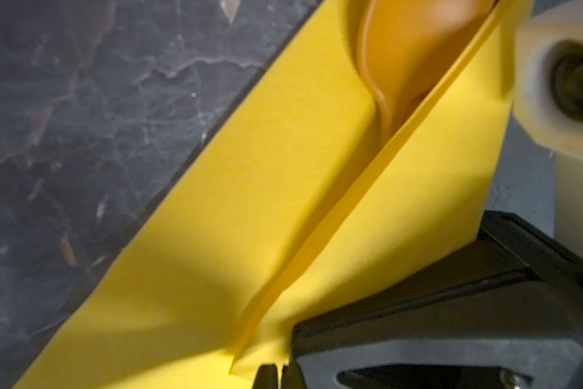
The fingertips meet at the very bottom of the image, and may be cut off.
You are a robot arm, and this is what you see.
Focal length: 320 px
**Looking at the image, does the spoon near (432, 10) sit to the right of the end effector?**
Yes

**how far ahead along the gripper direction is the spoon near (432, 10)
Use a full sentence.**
To be level with the spoon near (432, 10), the gripper must still advance 3.7 cm.

